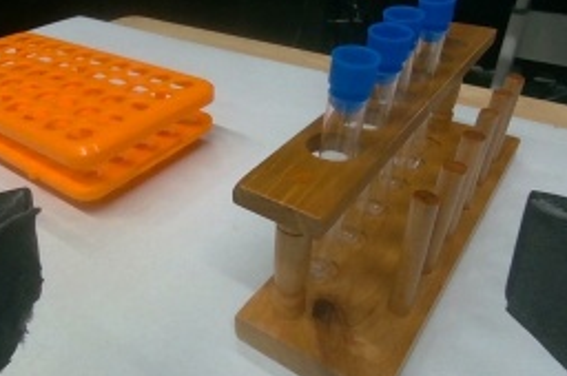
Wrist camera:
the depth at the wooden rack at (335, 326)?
~20.3 cm
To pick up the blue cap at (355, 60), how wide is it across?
~1.4 cm
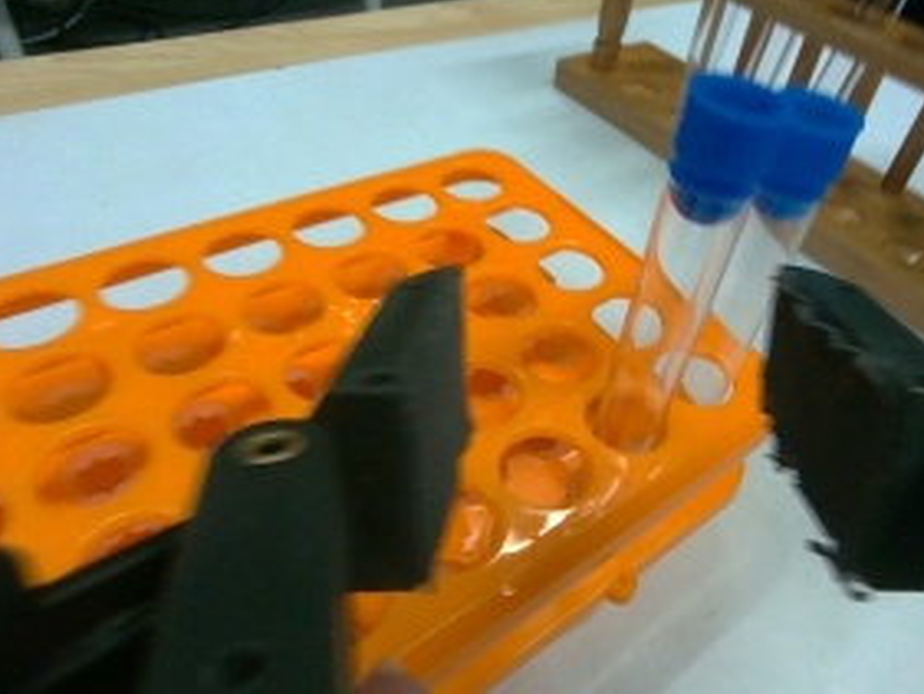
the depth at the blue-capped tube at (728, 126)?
~10.2 cm
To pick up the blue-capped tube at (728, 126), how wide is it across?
~1.4 cm
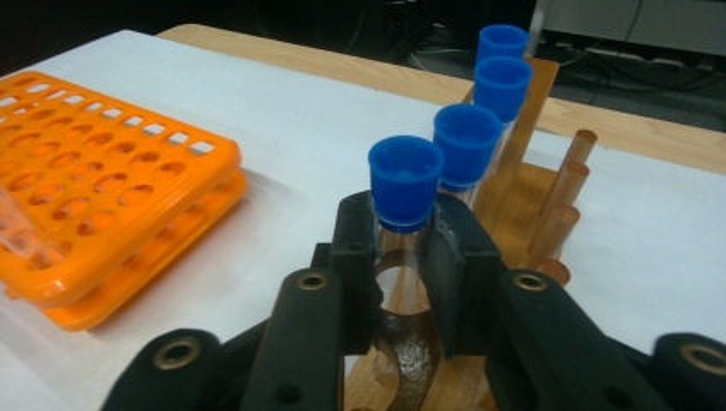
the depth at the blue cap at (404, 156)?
~7.7 cm
